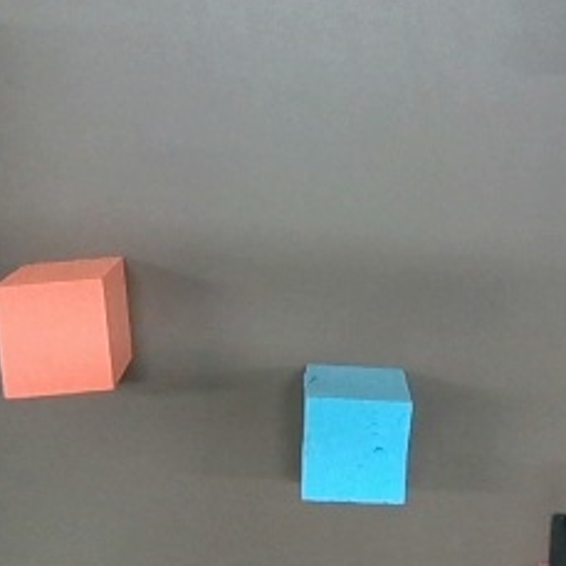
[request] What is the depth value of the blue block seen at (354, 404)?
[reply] 52.2 cm
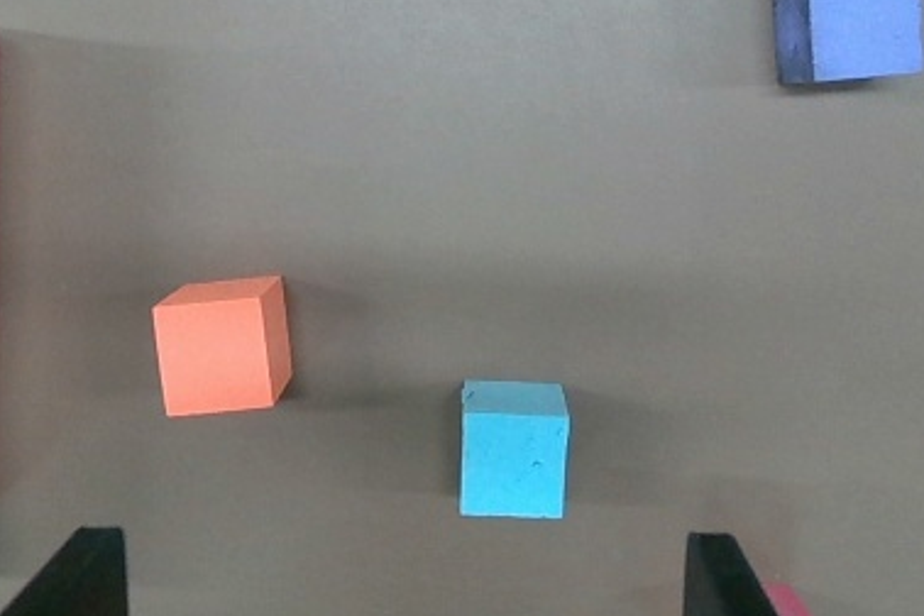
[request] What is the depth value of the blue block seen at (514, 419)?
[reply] 51.9 cm
